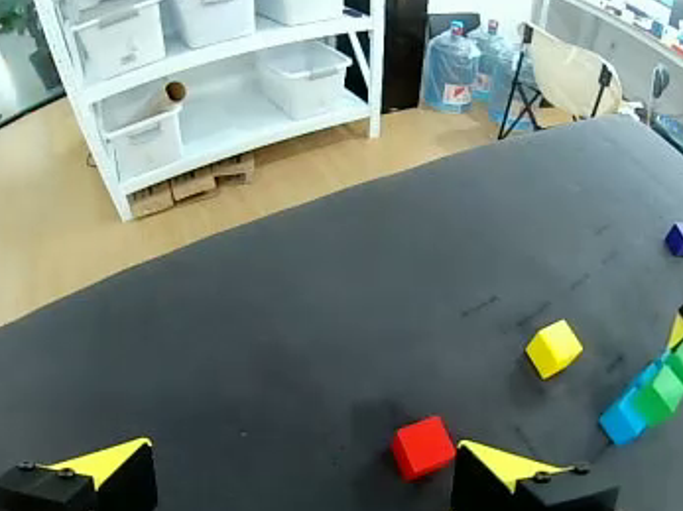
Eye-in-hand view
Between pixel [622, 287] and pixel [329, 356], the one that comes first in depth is pixel [329, 356].
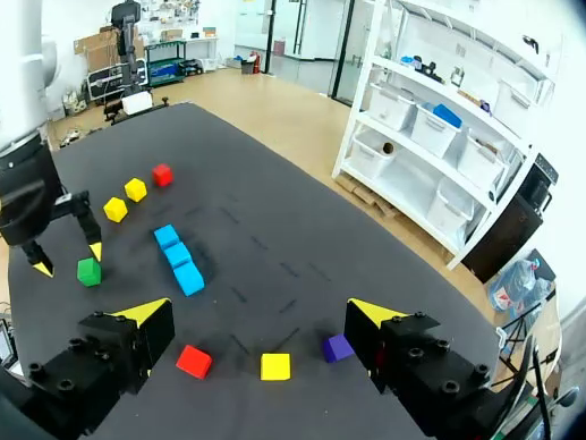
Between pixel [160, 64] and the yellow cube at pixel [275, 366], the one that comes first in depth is the yellow cube at pixel [275, 366].
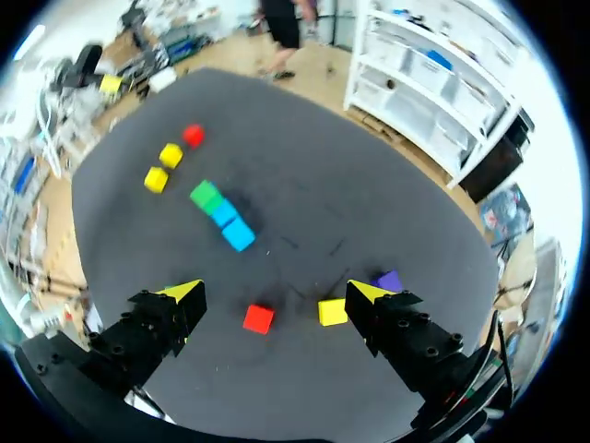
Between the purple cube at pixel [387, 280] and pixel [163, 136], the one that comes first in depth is the purple cube at pixel [387, 280].
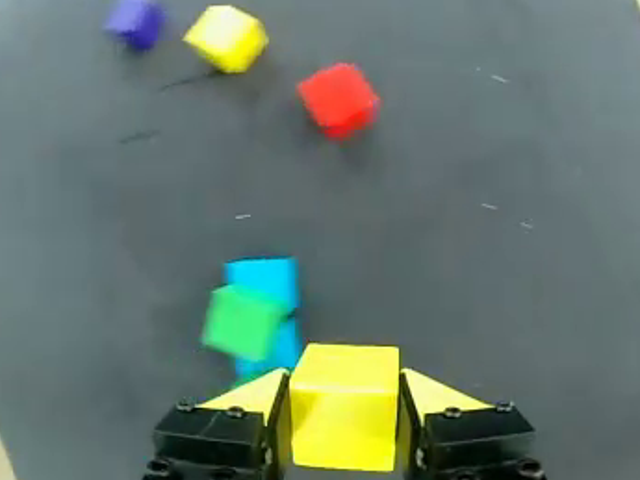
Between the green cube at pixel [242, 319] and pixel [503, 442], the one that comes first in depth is pixel [503, 442].
